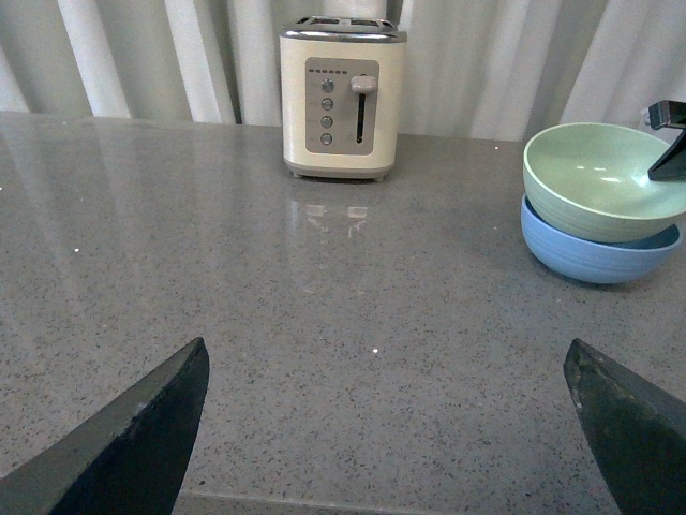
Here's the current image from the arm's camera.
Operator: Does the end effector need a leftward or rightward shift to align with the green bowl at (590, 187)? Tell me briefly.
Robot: Confirmed: right.
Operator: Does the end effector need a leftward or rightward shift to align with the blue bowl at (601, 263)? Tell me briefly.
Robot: Confirmed: right.
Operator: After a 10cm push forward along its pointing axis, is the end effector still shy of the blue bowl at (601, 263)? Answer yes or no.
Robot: Yes.
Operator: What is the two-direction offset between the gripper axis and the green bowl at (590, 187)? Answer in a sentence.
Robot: Go 24.0cm to the right and 7.7cm down.
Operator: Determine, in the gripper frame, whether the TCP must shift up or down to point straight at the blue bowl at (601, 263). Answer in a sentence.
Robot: You'd move down.
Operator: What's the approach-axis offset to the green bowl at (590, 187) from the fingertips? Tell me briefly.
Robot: 32.9cm from the fingertips.
